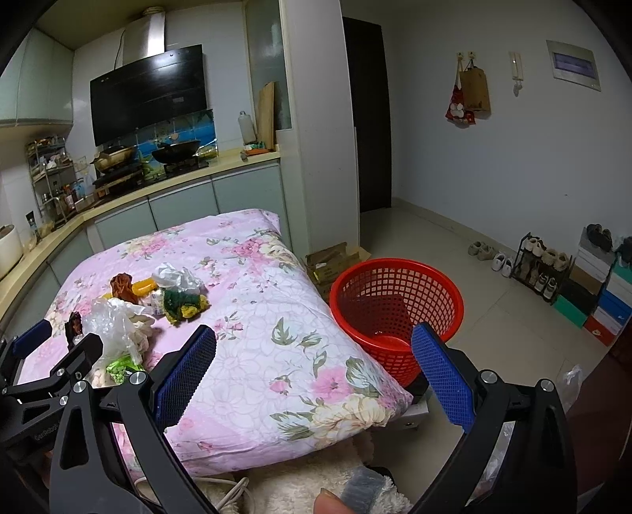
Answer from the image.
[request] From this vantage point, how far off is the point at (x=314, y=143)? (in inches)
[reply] About 40.4 inches from the camera.
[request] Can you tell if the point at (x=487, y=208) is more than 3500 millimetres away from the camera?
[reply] no
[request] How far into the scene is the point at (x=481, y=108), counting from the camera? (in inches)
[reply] Its depth is about 44.9 inches.
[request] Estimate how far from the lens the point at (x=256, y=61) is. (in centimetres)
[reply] Looks like 115.8 centimetres.
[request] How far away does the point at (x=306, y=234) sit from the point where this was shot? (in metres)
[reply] About 1.256 metres from the camera.
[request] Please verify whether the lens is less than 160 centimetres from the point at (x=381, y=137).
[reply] no
